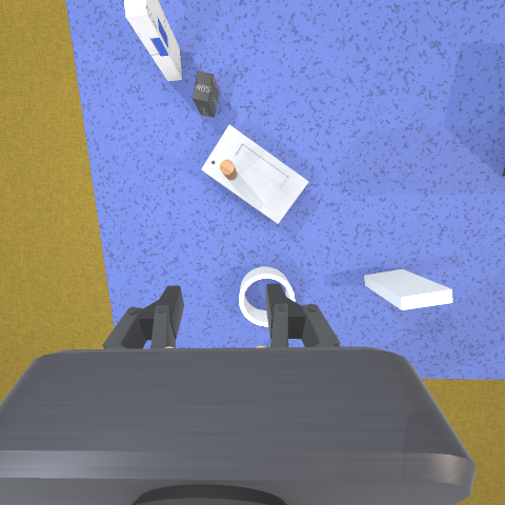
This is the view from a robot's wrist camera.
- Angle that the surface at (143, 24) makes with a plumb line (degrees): 0
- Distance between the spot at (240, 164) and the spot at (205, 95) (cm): 10.4
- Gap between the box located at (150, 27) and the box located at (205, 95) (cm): 4.1
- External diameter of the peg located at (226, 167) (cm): 1.8
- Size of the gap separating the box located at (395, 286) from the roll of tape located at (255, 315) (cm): 12.9
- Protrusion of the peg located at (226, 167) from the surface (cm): 6.8
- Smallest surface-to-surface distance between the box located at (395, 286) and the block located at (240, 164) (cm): 18.1
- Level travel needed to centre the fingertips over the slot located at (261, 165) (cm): 11.7
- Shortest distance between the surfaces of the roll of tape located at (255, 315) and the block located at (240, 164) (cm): 8.1
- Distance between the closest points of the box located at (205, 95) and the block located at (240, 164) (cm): 3.8
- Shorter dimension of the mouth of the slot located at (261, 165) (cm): 1.9
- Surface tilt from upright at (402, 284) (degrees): 0
